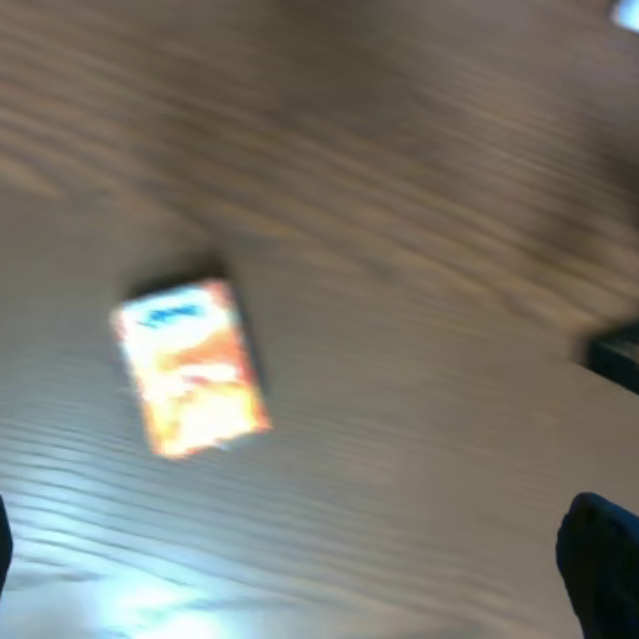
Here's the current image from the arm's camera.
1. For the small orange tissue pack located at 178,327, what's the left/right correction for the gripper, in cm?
left 4.8 centimeters
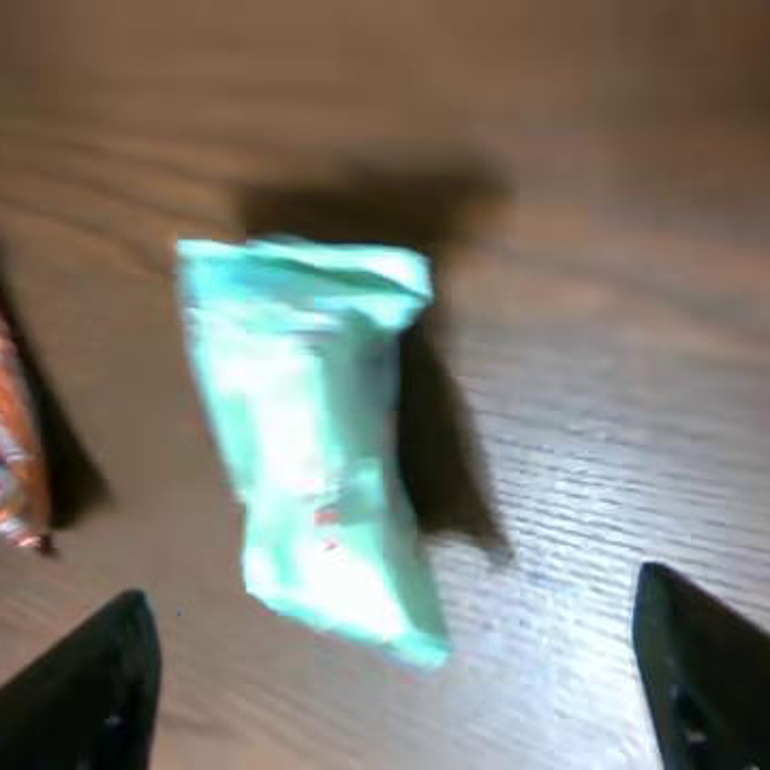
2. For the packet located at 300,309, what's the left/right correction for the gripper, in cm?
left 1.9 centimeters
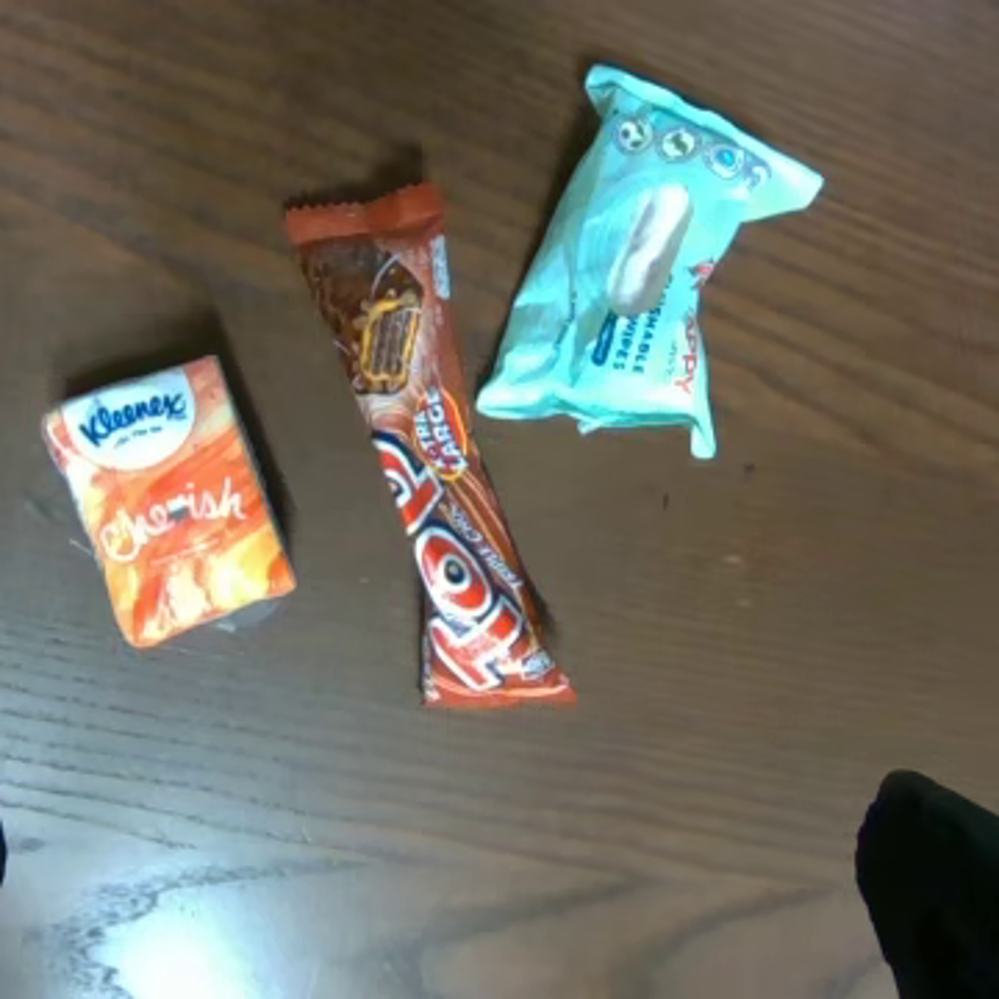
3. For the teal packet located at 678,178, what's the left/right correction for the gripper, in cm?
right 7.8 centimeters
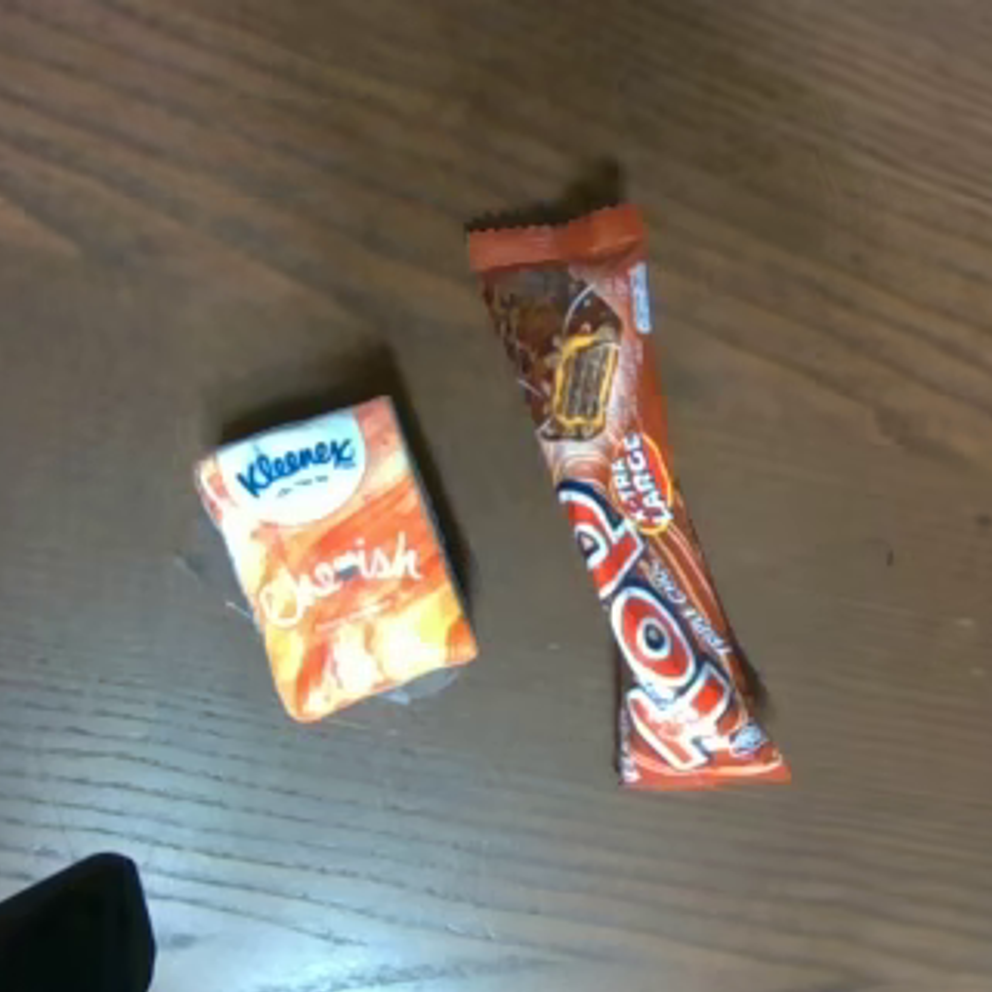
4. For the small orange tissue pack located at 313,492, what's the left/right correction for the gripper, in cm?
left 7.9 centimeters
